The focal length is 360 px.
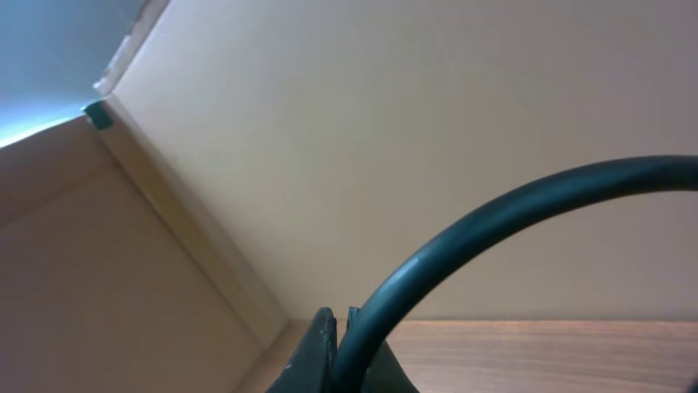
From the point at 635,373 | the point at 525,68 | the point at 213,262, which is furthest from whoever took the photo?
the point at 213,262

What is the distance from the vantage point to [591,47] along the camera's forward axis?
1.157ft

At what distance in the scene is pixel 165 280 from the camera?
33.26 inches

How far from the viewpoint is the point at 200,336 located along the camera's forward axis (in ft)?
2.818

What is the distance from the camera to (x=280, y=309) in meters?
1.014

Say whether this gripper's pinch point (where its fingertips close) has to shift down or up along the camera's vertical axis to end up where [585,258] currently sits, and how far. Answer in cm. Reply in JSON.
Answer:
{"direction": "down", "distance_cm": 5.0}

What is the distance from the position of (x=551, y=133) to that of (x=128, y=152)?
0.901 metres

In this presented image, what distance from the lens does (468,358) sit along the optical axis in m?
0.586

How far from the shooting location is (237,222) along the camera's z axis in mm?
891

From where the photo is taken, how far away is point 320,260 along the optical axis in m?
0.797

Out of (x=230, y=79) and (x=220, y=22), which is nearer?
(x=220, y=22)

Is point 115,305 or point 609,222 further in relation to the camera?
point 115,305

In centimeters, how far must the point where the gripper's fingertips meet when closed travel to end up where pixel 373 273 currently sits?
64.9

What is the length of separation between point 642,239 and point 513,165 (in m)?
0.176

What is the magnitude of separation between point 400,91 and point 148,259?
71.1 cm

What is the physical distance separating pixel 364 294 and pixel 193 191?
1.687 ft

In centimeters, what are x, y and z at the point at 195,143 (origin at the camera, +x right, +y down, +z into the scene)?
(-33.8, -11.8, 79.6)

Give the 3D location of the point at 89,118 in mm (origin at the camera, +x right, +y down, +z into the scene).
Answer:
(-610, -185, 836)

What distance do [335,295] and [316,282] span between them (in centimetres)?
5.5

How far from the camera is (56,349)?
2.261ft

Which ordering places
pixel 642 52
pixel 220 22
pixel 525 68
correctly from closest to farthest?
pixel 642 52
pixel 525 68
pixel 220 22

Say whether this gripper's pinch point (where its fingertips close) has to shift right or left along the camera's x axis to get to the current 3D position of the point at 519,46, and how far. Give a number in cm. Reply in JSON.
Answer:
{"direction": "right", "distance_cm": 19.1}

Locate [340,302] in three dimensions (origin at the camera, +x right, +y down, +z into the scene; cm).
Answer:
(-1.1, 25.8, 85.2)

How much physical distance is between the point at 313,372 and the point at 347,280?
29.29 inches

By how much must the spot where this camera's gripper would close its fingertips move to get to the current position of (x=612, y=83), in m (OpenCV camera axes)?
(0.275, -0.150, 0.265)

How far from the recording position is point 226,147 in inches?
29.50

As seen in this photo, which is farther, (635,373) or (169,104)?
(169,104)
